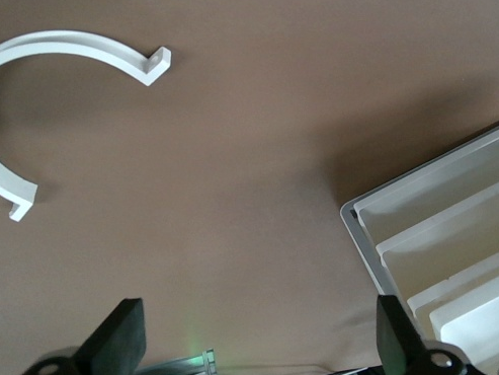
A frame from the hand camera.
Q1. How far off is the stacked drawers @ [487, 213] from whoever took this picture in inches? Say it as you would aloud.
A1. seventeen inches

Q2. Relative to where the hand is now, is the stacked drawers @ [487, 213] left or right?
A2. right

